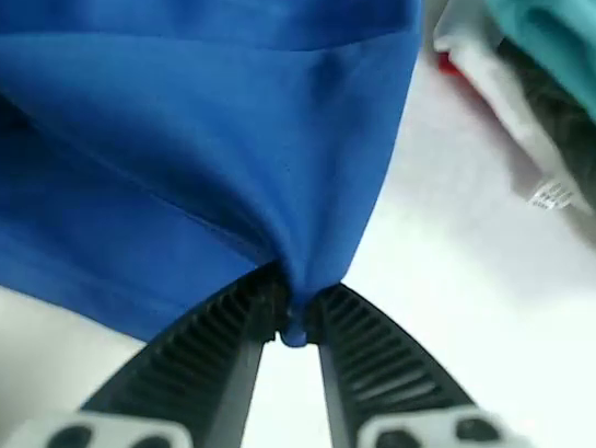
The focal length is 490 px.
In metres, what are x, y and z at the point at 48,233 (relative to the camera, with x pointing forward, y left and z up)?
(0.172, 0.084, -0.003)

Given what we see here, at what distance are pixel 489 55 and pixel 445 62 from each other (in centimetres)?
3.4

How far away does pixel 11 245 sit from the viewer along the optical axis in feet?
0.56

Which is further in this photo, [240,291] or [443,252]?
[443,252]

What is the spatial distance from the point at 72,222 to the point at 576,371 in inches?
9.01

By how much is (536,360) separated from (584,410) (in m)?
0.04

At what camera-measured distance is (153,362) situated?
9.5 cm

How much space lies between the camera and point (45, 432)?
0.245ft

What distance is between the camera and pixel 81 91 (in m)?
0.15

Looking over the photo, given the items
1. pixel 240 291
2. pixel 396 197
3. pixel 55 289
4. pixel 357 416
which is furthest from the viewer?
pixel 396 197

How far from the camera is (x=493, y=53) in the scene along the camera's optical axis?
0.570ft

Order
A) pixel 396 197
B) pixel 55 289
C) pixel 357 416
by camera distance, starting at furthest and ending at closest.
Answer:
pixel 396 197, pixel 55 289, pixel 357 416

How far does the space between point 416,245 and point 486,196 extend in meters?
0.04

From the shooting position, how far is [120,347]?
0.18 meters

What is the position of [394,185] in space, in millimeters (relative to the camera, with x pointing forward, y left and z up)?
(210, -41, 16)

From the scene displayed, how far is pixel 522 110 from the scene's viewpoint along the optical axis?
7.22 inches

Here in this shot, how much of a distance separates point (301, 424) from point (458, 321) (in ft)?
0.27

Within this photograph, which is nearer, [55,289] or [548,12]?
[548,12]

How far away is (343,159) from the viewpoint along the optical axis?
15.8cm

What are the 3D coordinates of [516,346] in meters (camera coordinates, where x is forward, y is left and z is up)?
(0.225, -0.100, -0.056)

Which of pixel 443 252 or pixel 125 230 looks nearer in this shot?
pixel 125 230

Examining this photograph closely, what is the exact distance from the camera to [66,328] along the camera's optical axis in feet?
0.59

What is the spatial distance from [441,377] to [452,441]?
0.059ft
